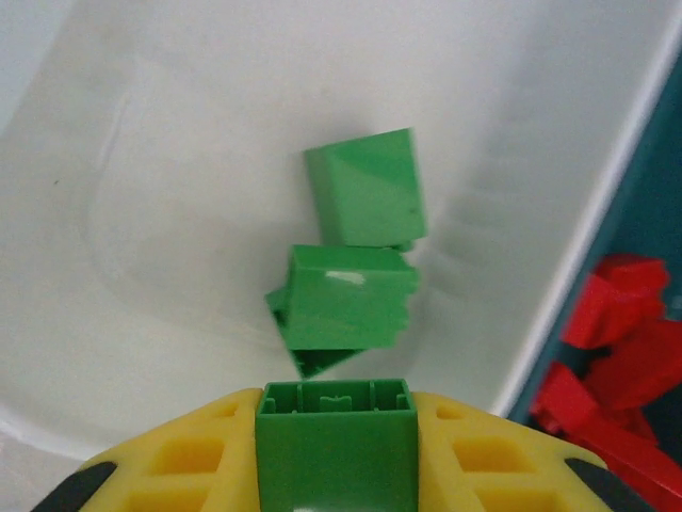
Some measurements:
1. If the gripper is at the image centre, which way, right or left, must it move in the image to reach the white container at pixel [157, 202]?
left
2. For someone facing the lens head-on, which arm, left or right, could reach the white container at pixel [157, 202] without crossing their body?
right
